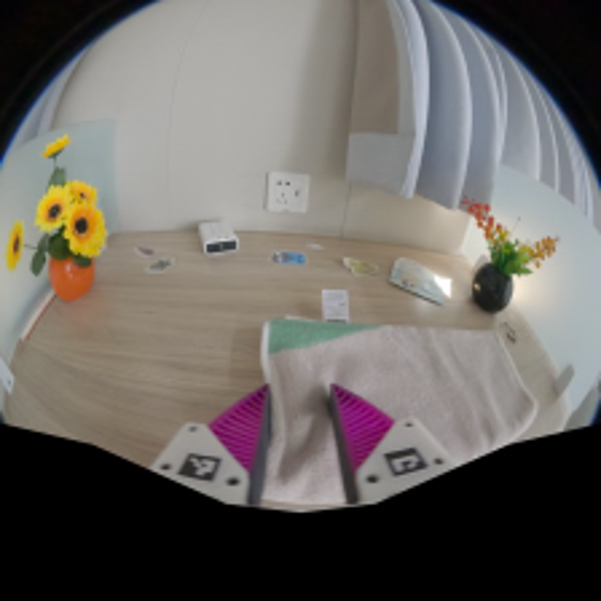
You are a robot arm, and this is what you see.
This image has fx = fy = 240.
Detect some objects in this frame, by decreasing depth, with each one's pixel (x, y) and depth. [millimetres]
- white wall socket: [288, 191]; 459 mm
- blue sticker: [296, 258]; 421 mm
- white booklet: [409, 275]; 417 mm
- white digital clock: [218, 237]; 406 mm
- black vase: [492, 288]; 336 mm
- white card: [334, 301]; 326 mm

